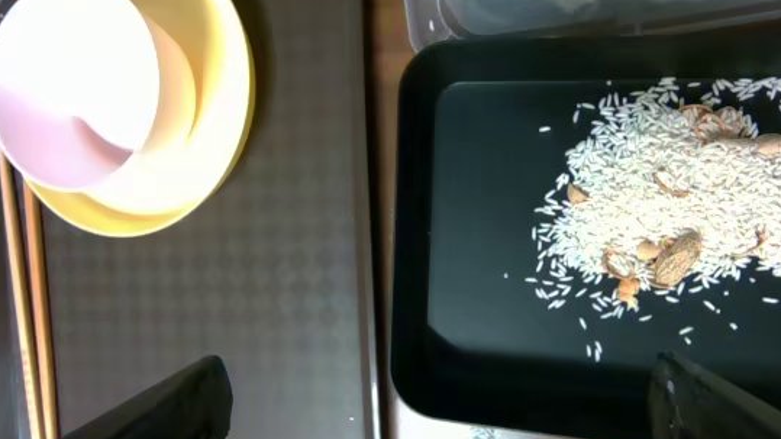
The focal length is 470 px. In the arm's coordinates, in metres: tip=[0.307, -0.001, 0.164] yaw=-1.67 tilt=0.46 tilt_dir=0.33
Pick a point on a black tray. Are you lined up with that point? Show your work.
Black tray: pixel (494, 368)
Spot straight below the gripper: (495, 283)
Gap right in the picture: about -0.001 m
Gap up in the picture: about -0.048 m
Picture right, in the arm's axes = (cos(yaw), sin(yaw)) = (cos(-1.67), sin(-1.67)) = (-0.099, -0.995)
Picture up, in the arm's axes = (-sin(yaw), cos(yaw)) = (0.995, -0.099)
Move = gap right * picture right + gap up * picture up = -0.001 * (-0.099, -0.995) + (-0.048) * (0.995, -0.099) = (-0.048, 0.006) m
New position = tip + move = (0.307, -0.001) + (-0.048, 0.006) = (0.259, 0.005) m
Distance to move = sqrt((-0.048)^2 + 0.006^2) = 0.048 m
Lined up (within 0.02 m)? 0.048 >= 0.02, so no
